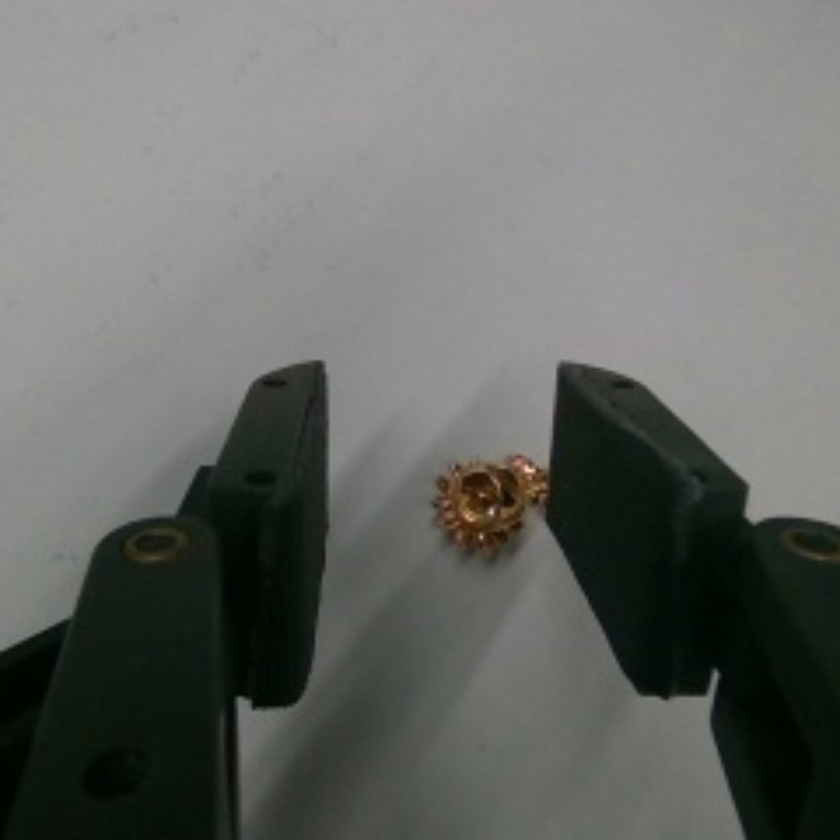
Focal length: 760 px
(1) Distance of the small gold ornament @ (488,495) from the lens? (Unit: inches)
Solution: Approximately 4.6 in
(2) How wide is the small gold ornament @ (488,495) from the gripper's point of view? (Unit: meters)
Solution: Approximately 0.017 m
